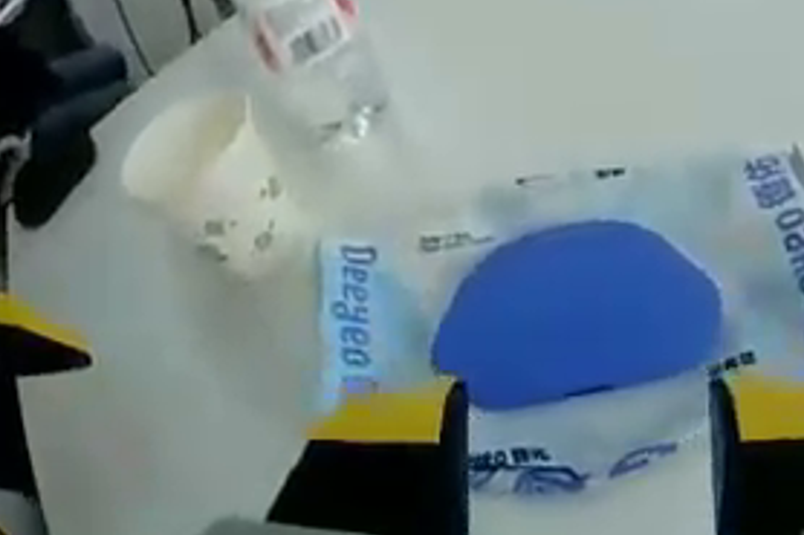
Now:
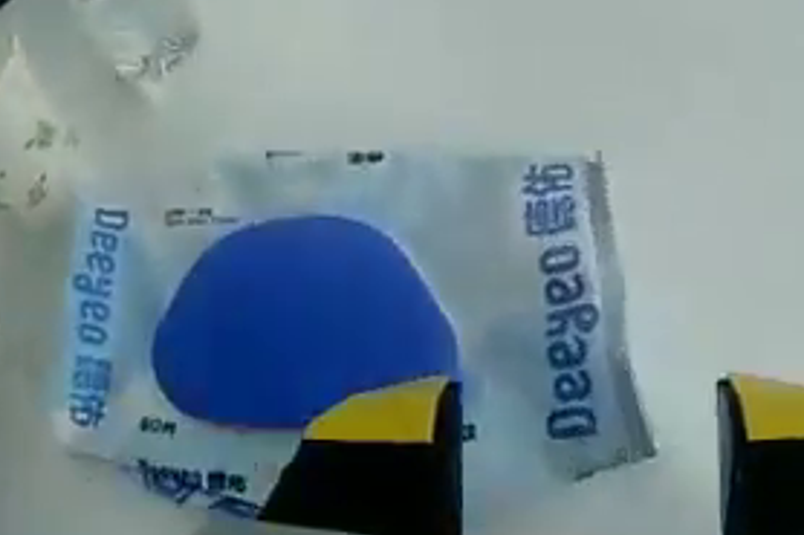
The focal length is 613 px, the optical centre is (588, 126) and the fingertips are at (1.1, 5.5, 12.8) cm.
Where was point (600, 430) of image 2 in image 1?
out of view
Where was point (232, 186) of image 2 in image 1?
[483, 211]
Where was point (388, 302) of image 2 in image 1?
[662, 277]
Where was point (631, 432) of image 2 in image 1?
out of view
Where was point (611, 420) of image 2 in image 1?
out of view
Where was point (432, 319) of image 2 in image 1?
[700, 282]
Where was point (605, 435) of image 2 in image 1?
out of view
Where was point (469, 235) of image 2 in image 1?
[714, 216]
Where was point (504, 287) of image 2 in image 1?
[752, 247]
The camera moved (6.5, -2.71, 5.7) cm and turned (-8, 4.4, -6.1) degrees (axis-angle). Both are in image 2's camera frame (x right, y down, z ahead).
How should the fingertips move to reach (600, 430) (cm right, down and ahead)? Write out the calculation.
Match in image 1: out of view, so can't triangulate
Estimated depth ≈ 14.5 cm
Right of the camera ≈ 0.3 cm
Down from the camera ≈ 7.9 cm
Offset = (right, down, depth) - fingertips = (0.3, 7.9, 14.5) - (1.1, 5.5, 12.8) = (-0.8, 2.4, 1.7) cm
If I closed now, would that point be between the fingertips? no
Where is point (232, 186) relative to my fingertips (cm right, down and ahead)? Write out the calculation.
Match in image 1: (483, 211)
Lens distortion: too large to triangulate
Estimated depth ≈ 19.7 cm
Right of the camera ≈ -13.1 cm
Down from the camera ≈ 2.2 cm
Offset = (right, down, depth) - fingertips = (-13.1, 2.2, 19.7) - (1.1, 5.5, 12.8) = (-14.2, -3.3, 6.9) cm
If I closed now, would that point be between the fingertips? no
